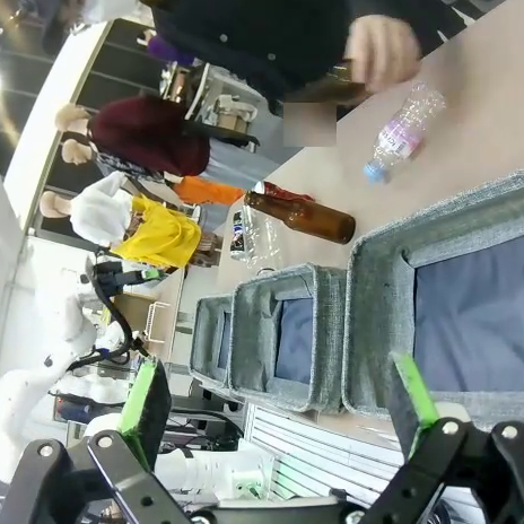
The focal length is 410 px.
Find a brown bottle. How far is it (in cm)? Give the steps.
Position in the image: (308, 218)
Endpoints: (244, 198), (354, 231)
Apparent size = √((354 - 244)² + (231 - 198)²) = 115 px
Real size ≈ 19.6 cm
Depth = focal length × real size / apparent size = 410 × 19.6 / 115 = 69.9 cm
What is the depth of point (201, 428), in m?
2.55
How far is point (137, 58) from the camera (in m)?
6.32
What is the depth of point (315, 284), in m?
0.58
